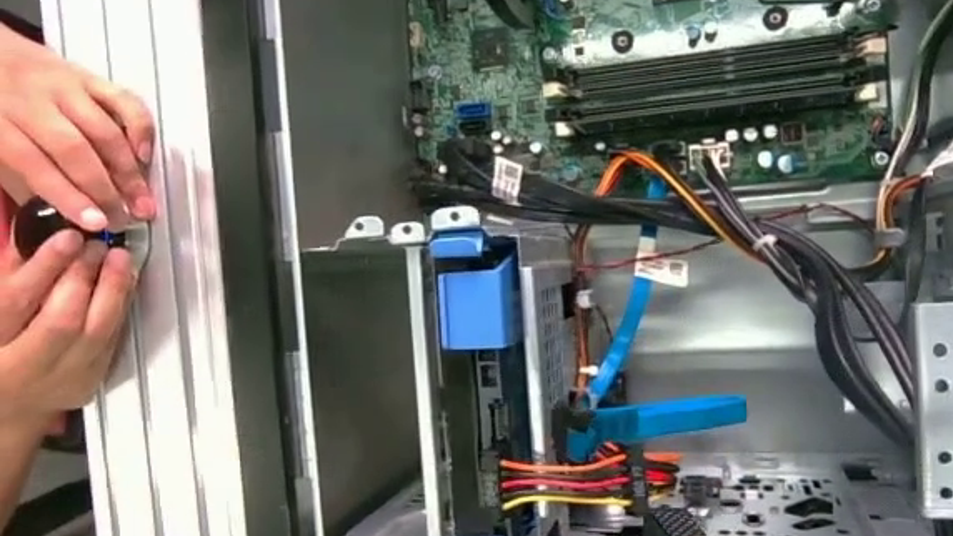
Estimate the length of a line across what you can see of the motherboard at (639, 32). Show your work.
Physical span ≈ 24.1 cm
Opposite edges: (410, 32), (885, 32)
Span in the image = 885 − 410 = 475 px
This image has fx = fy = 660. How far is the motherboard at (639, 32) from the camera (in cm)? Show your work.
Distance = focal length × physical span / span in the image = 660 × 24.1 / 475 = 33.5 cm
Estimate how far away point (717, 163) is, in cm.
30.1
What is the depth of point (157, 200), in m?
0.45
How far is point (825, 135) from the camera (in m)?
0.32
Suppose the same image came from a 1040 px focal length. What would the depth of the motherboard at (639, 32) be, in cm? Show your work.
Distance = focal length × physical span / span in the image = 1040 × 24.1 / 475 = 52.8 cm
